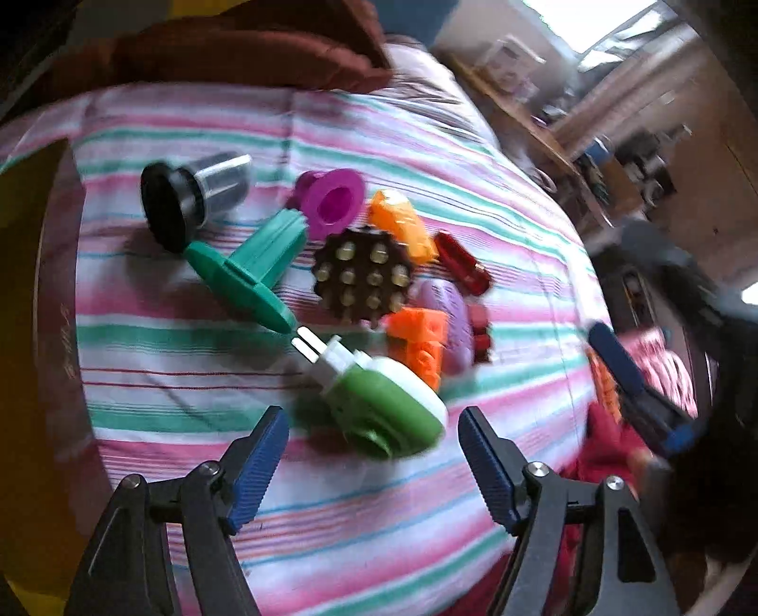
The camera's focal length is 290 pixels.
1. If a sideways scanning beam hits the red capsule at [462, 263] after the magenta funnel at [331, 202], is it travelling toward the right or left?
right
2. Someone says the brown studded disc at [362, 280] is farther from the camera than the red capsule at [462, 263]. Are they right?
no
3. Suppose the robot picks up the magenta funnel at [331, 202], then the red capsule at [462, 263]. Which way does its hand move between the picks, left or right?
right
